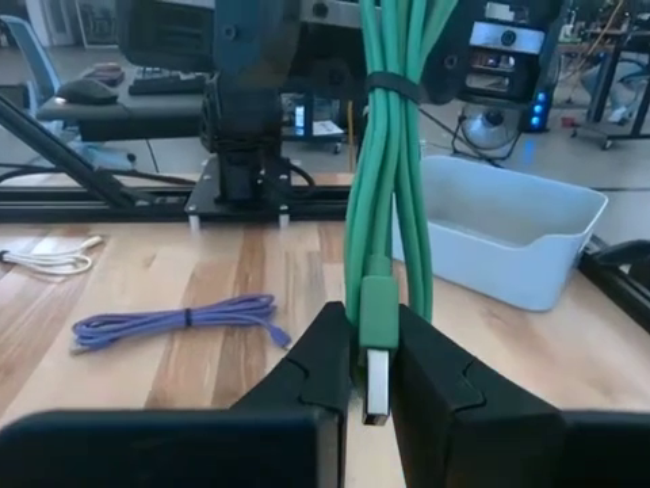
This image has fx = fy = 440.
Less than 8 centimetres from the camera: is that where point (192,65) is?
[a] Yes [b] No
[b]
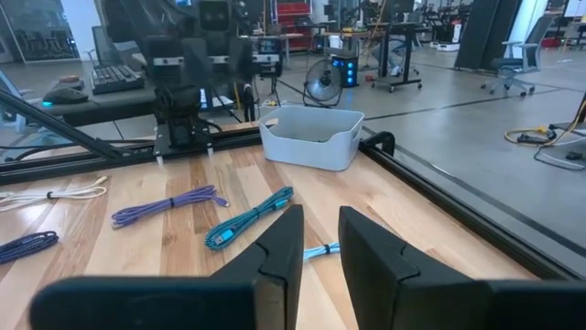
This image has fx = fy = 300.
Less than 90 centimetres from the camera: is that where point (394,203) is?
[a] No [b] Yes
[b]
